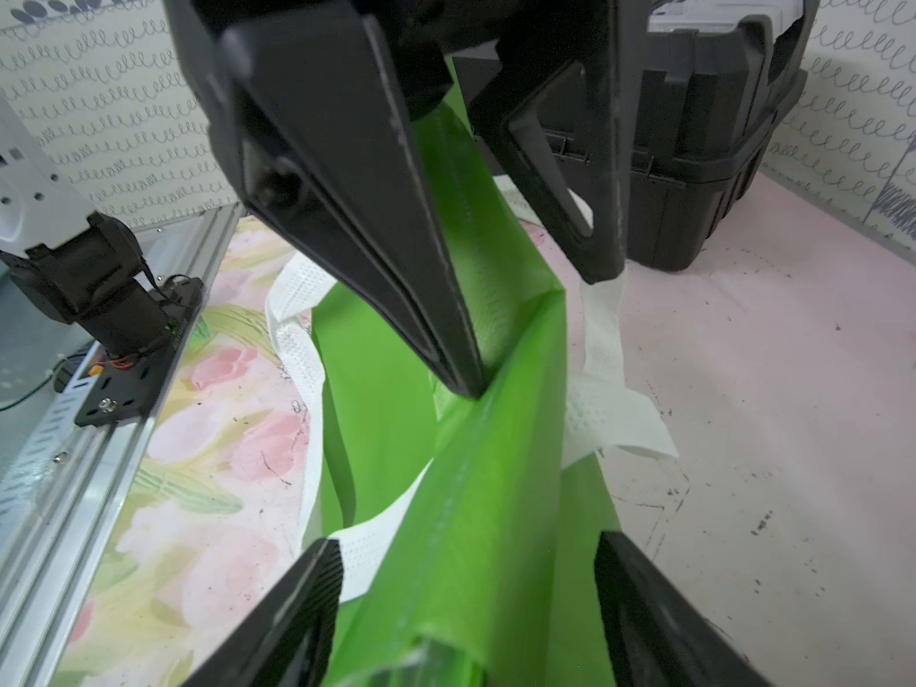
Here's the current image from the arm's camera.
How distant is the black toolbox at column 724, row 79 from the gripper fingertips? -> That's about 32.5 cm.
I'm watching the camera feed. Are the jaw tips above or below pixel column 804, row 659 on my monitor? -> In the image, the jaw tips are above pixel column 804, row 659.
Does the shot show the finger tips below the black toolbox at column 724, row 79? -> Yes.
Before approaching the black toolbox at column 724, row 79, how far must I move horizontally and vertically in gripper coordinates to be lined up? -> Shift 17.5 cm to the right and 11.7 cm up.
